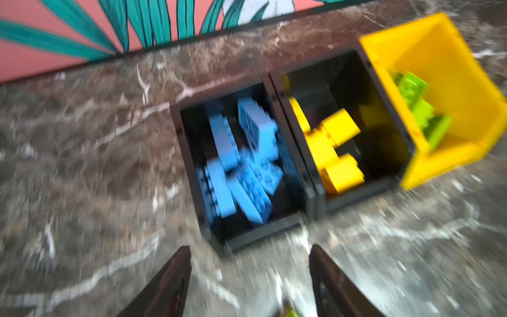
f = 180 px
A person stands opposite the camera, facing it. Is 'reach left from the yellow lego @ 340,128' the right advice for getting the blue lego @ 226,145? No
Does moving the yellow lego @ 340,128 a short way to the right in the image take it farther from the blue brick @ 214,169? Yes
